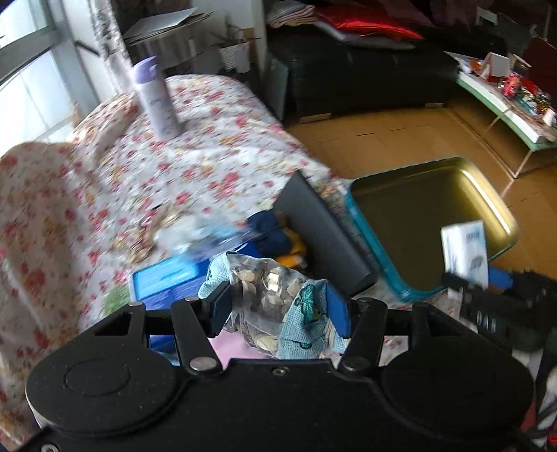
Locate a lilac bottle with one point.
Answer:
(155, 99)

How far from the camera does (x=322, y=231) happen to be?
288mm

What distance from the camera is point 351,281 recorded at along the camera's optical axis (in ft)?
0.843

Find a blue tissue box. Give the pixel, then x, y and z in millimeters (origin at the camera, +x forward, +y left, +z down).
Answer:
[163,281], at (252, 124, 58)

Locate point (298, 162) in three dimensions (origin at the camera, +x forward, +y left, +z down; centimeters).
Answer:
(42.4, -3.0, -10.8)

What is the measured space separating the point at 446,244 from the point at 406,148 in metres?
0.944

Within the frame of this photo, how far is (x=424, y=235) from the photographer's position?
0.348 meters

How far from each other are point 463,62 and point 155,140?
1.605 meters

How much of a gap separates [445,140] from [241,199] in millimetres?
1141

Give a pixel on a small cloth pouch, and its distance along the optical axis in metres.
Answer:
(275, 302), 0.131 metres

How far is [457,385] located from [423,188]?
0.423 m

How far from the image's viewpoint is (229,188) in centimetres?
39.8

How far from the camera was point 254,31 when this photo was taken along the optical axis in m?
0.953

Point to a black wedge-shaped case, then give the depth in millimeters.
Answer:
[323,233], 287 millimeters

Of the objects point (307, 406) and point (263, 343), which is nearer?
point (307, 406)

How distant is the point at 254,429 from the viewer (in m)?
0.040

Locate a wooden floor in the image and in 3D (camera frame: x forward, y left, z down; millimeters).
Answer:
(400, 139), at (1038, -539, -397)

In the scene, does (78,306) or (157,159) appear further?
(157,159)

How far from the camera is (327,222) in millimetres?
284

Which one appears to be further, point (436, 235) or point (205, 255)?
point (436, 235)

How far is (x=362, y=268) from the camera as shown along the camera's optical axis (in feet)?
0.815

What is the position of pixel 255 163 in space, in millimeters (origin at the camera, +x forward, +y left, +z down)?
(425, 43, -106)

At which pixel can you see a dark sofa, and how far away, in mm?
[348,73], 915 mm
